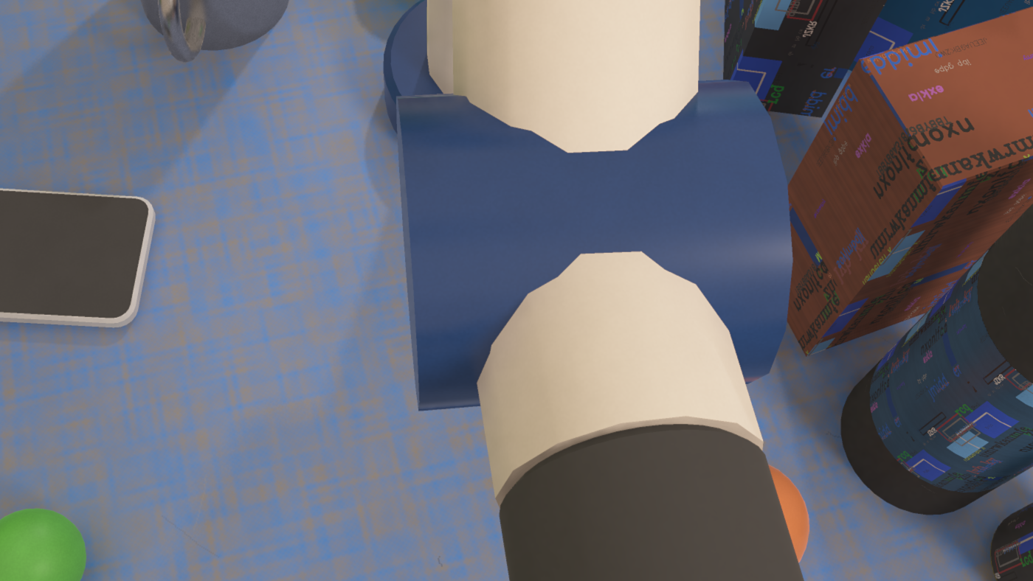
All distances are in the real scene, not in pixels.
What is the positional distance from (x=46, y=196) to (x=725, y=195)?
40.9 centimetres

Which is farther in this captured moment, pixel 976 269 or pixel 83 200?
pixel 83 200

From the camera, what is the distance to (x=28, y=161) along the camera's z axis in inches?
22.61

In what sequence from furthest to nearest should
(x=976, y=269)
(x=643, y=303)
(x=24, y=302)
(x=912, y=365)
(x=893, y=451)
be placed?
1. (x=24, y=302)
2. (x=893, y=451)
3. (x=912, y=365)
4. (x=976, y=269)
5. (x=643, y=303)

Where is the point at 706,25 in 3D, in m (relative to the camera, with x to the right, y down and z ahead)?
(0.109, -0.153, 0.645)

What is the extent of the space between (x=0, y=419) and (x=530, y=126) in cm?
36.0

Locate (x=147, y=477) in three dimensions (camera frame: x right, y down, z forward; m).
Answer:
(-0.168, 0.085, 0.509)

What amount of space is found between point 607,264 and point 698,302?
2.3 centimetres

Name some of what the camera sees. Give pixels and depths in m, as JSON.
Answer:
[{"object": "box", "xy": [910, 179], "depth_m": 0.427}]

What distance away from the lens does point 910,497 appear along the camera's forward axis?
0.513 meters

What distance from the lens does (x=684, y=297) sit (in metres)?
0.259

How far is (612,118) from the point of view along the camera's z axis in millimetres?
263

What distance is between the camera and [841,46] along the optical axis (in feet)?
1.858

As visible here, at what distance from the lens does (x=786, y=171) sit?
605mm

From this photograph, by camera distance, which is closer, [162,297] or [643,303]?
[643,303]

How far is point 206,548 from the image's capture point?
49.7cm

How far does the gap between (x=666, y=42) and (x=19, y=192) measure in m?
0.405

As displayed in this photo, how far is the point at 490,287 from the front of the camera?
257mm
